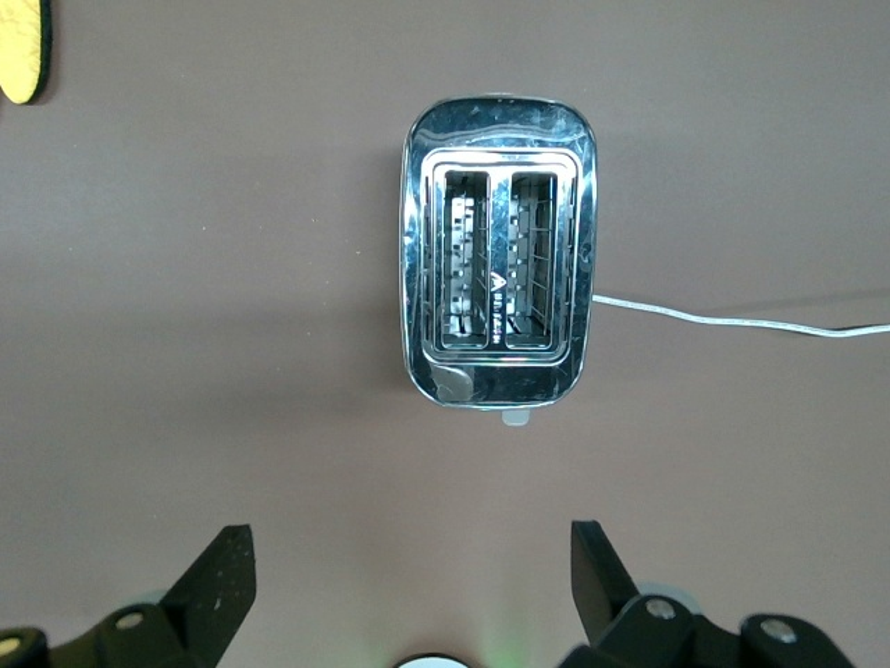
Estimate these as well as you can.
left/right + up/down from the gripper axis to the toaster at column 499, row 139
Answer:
right 52 mm, then up 178 mm
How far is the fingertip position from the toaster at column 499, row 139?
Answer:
322 mm
